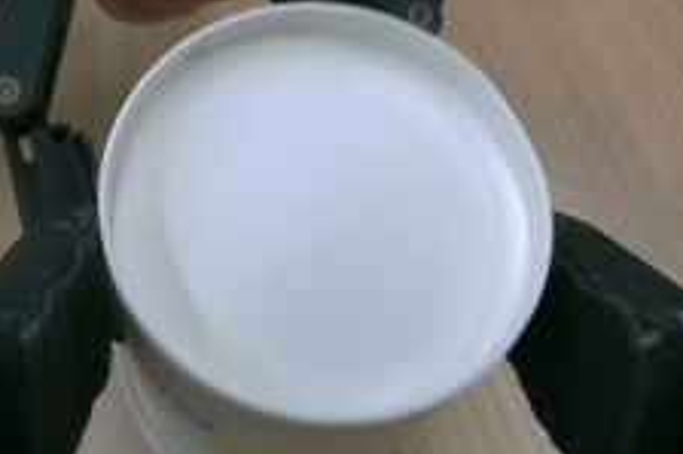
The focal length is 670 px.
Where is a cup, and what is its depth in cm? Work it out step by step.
Position in the image: (324, 208)
Opposite edges: (153, 69), (441, 404)
Apparent size = sqrt((441 - 153)**2 + (404 - 69)**2) = 442 px
Physical size ~ 5.6 cm
Depth = focal length * physical size / apparent size = 670 * 5.6 / 442 = 8.5 cm
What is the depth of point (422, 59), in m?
0.090
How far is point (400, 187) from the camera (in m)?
0.084
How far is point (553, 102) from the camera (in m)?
0.247
